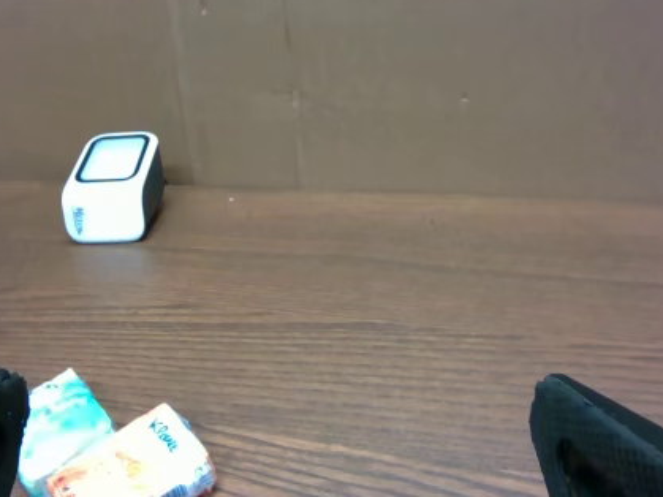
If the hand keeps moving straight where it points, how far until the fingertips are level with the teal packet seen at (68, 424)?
Approx. 0.141 m.
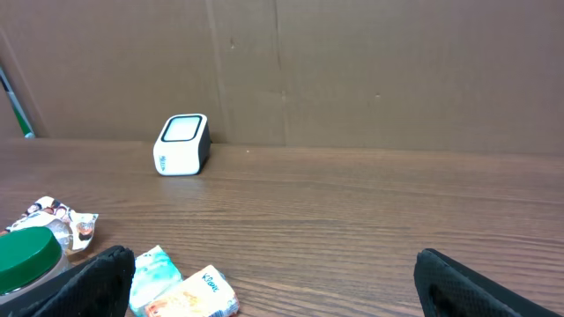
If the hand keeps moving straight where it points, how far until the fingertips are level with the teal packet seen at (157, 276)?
Approx. 0.142 m.
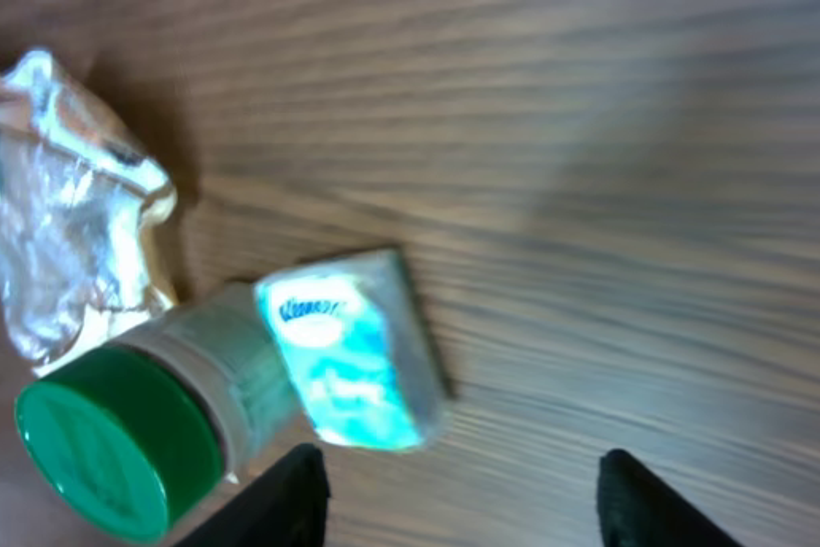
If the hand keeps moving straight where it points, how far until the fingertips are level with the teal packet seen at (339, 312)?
Approx. 0.086 m.
